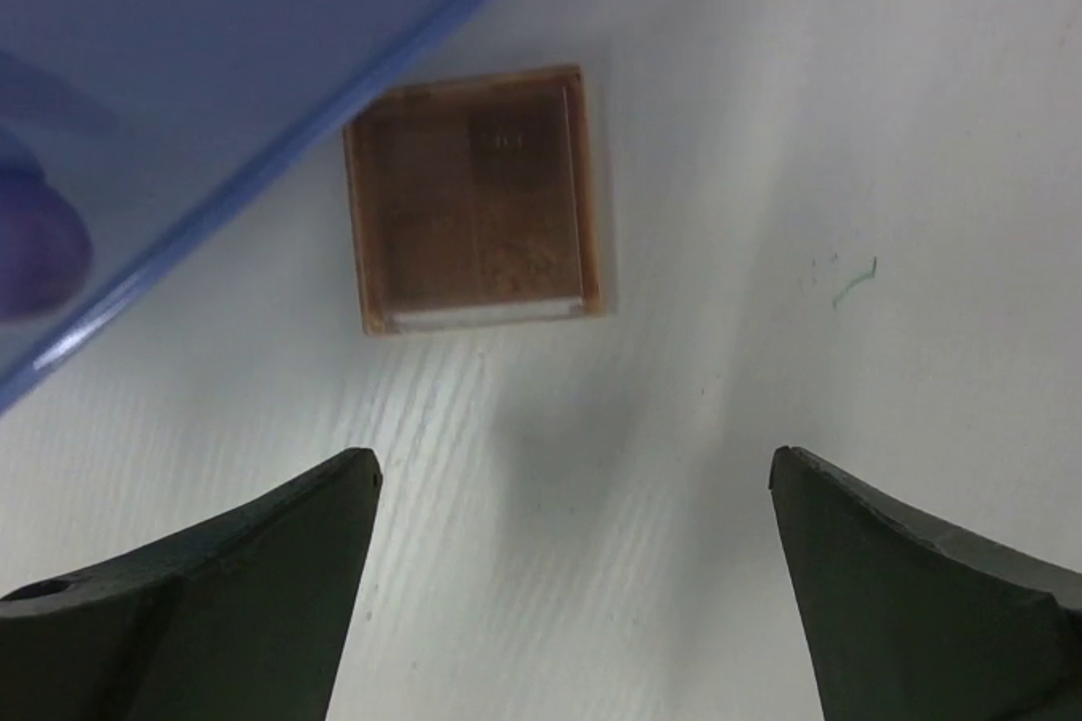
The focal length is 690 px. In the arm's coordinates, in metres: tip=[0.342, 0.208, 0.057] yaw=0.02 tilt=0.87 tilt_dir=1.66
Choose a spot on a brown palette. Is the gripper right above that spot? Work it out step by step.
Brown palette: at (474, 196)
Going straight down, the gripper lands at: (587, 438)
Offset right in the picture: about -0.032 m
Offset up in the picture: about 0.069 m
Picture right, in the arm's axes = (cos(yaw), sin(yaw)) = (cos(0.02), sin(0.02)) = (1.000, 0.020)
Picture up, in the arm's axes = (-sin(yaw), cos(yaw)) = (-0.020, 1.000)
Move = offset right * picture right + offset up * picture up = -0.032 * (1.000, 0.020) + 0.069 * (-0.020, 1.000) = (-0.033, 0.068) m
Goal = tip + move = (0.342, 0.208) + (-0.033, 0.068) = (0.309, 0.276) m
Length of the move = sqrt((-0.033)^2 + 0.068^2) = 0.076 m
Lined up (within 0.02 m)? 0.076 >= 0.02, so no
